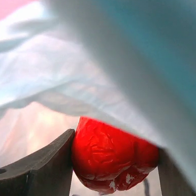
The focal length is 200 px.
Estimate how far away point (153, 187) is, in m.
0.224
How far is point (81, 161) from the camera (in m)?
0.119
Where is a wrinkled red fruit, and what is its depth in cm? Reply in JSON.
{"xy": [108, 160], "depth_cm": 12.0}
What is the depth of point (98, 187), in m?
0.128
